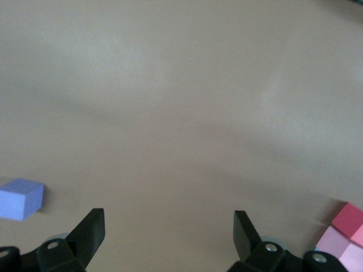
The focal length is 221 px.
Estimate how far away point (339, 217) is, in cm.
48.5
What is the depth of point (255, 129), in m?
0.459
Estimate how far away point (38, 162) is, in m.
0.483
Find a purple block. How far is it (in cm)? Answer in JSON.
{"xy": [21, 198], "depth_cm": 43.8}
